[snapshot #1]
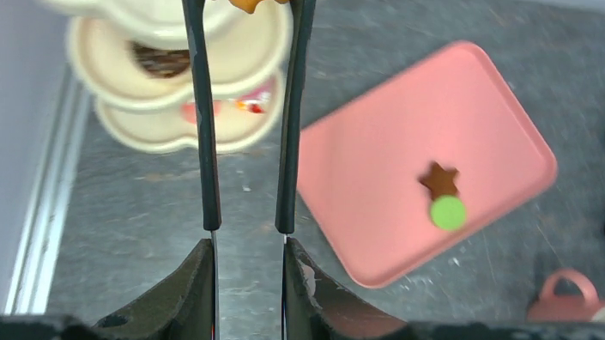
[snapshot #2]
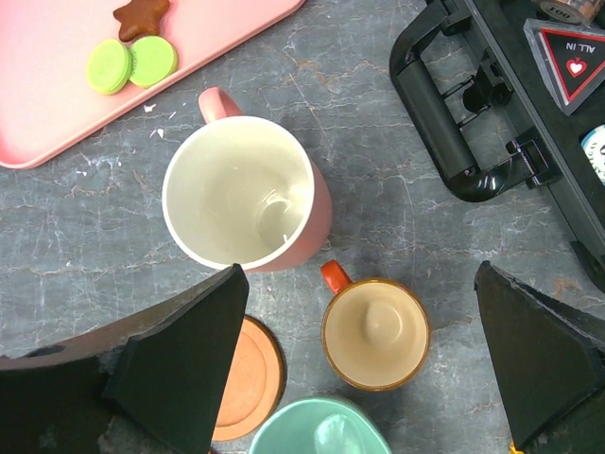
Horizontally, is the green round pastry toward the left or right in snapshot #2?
left
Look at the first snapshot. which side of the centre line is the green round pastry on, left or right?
right
